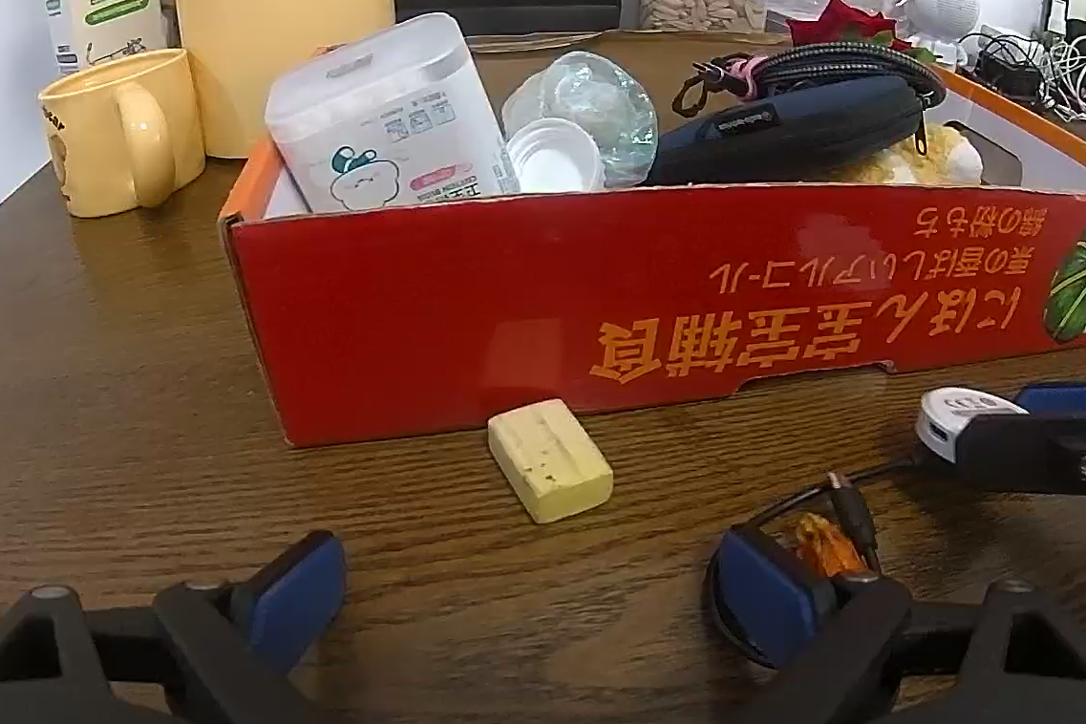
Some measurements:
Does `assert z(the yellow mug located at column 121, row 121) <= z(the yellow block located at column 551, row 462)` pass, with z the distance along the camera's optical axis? no
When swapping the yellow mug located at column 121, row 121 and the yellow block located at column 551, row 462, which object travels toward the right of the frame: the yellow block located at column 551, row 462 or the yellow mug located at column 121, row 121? the yellow mug
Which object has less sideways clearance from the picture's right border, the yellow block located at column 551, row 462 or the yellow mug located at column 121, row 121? the yellow block
